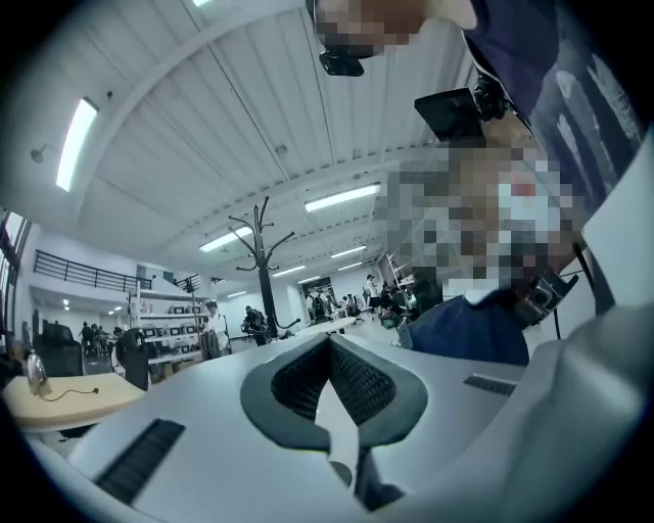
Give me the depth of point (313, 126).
Somewhere near 1.40 meters.
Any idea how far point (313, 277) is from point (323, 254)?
~0.70 meters
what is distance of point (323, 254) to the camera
Somewhere near 4.33 meters.
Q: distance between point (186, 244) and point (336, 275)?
3.89 meters
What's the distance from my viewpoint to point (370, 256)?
The depth is 4.16 meters.
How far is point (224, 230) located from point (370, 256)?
Somewhere around 3.60 meters.
